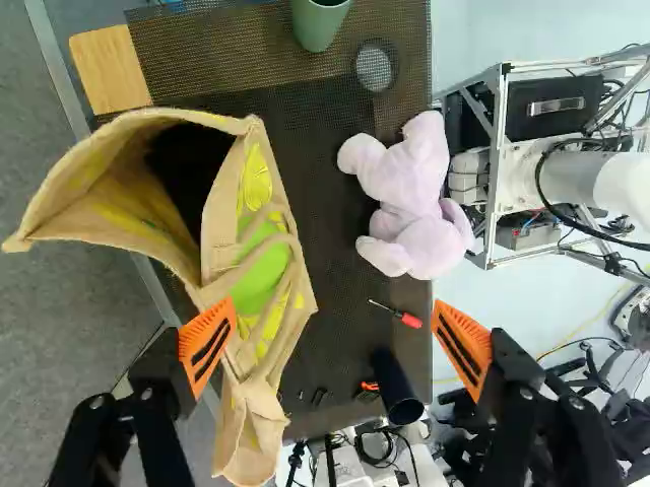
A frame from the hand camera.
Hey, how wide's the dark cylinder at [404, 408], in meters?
Something like 0.076 m.
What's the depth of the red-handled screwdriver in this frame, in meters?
I'd estimate 0.650 m.
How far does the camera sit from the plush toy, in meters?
0.404 m.
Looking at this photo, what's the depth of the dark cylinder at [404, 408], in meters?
That's 0.580 m.
